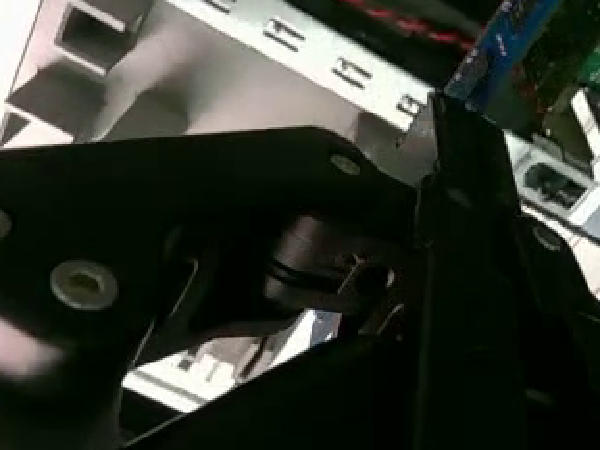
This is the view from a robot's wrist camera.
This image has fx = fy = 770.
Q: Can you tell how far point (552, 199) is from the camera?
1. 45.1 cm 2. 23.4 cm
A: 2
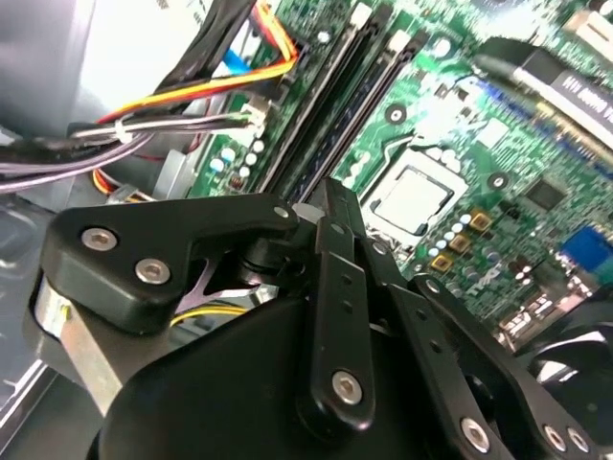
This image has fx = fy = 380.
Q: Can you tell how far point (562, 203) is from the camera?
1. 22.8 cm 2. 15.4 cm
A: 1
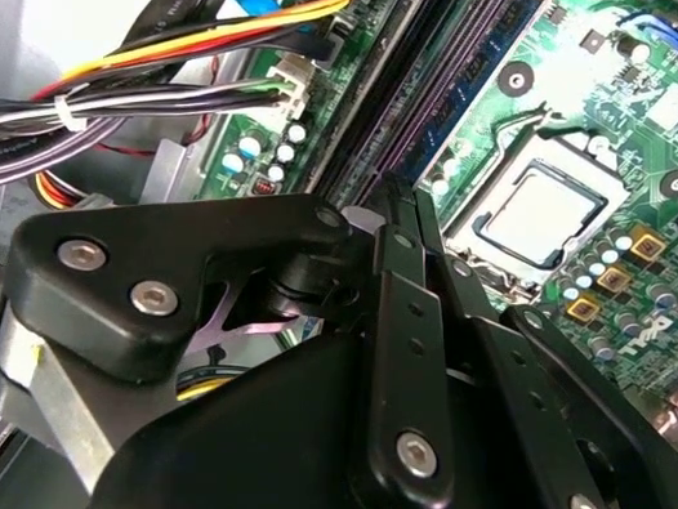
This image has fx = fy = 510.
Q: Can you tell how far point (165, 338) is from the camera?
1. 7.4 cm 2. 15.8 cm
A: 1
